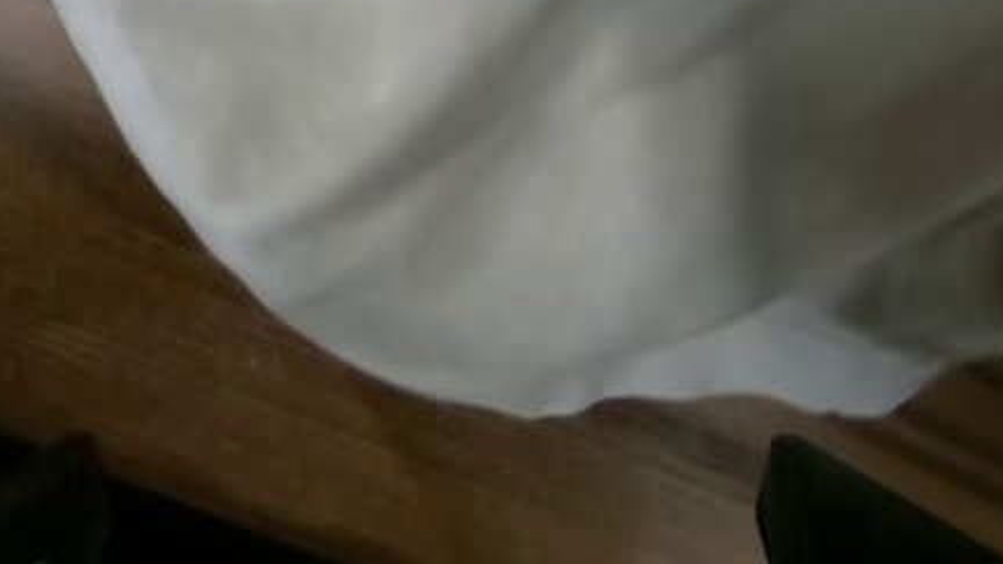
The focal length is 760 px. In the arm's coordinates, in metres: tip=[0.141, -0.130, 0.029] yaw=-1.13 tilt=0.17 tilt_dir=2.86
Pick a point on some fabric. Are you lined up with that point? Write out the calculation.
Fabric: at (614, 77)
Spot straight below the gripper: (460, 269)
Offset right in the image ~ 0.020 m
Offset up in the image ~ 0.039 m
Image right, in the arm's axes = (cos(yaw), sin(yaw)) = (cos(-1.13), sin(-1.13)) = (0.427, -0.904)
Image up, in the arm's axes = (-sin(yaw), cos(yaw)) = (0.904, 0.427)
Move = offset right * image right + offset up * image up = 0.020 * (0.427, -0.904) + 0.039 * (0.904, 0.427) = (0.044, -0.001) m
Target = tip + move = (0.141, -0.130) + (0.044, -0.001) = (0.185, -0.131) m
Distance to move = sqrt(0.044**2 + (-0.001)**2) = 0.044 m
Lined up (within 0.02 m)? 0.044 >= 0.02, so no
